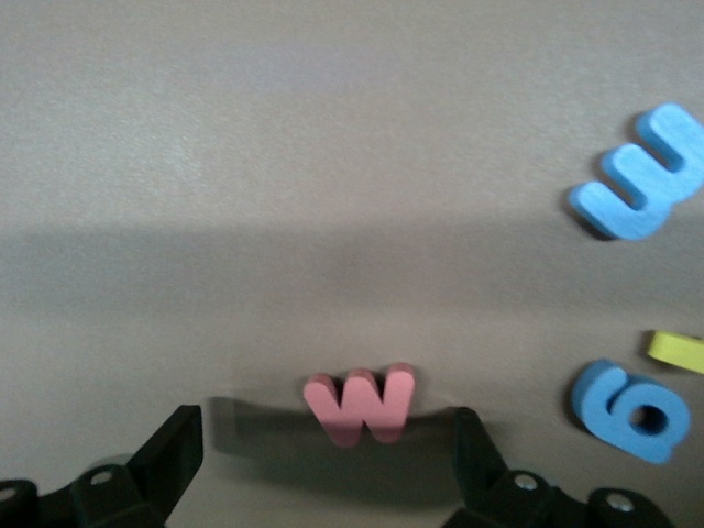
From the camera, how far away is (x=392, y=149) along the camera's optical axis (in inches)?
5.20

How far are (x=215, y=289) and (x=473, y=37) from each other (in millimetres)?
113

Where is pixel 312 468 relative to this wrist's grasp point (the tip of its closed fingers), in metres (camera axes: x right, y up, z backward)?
(-0.005, -0.009, 0.012)

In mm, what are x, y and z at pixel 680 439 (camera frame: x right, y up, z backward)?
(100, -53, -131)

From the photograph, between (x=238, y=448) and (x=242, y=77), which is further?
(x=238, y=448)

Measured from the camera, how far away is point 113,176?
142mm

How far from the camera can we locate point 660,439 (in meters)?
0.13

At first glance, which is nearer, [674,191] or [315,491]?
[674,191]

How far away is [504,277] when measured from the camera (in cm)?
13.5

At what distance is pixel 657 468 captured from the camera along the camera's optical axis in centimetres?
14.0

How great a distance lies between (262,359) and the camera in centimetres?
14.7

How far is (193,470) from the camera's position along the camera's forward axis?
0.14 meters

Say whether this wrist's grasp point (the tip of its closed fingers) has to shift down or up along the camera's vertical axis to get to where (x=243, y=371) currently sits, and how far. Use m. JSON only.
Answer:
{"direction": "up", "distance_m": 0.027}

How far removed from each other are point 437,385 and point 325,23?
0.12 m

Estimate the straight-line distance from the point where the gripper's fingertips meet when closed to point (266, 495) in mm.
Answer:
32

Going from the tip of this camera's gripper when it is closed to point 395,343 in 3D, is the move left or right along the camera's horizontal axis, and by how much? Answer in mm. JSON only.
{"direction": "right", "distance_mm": 24}

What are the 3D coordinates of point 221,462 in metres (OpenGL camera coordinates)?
(-0.049, -0.071, -0.155)

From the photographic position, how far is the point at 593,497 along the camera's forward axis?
98 mm

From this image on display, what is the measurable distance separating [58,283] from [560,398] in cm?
17.7

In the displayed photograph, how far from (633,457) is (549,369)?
0.137 ft

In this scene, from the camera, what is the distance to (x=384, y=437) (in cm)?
14.0

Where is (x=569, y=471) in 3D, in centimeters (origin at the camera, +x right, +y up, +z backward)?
(7.3, -6.9, -14.3)

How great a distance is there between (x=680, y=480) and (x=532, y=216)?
102mm

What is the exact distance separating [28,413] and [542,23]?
0.22m
